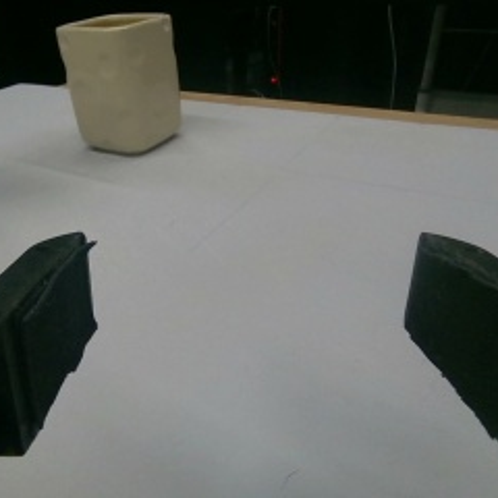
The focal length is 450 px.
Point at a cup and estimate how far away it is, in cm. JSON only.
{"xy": [117, 46], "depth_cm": 35.4}
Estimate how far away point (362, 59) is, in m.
1.54
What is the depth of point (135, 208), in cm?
32.4
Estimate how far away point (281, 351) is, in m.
0.20
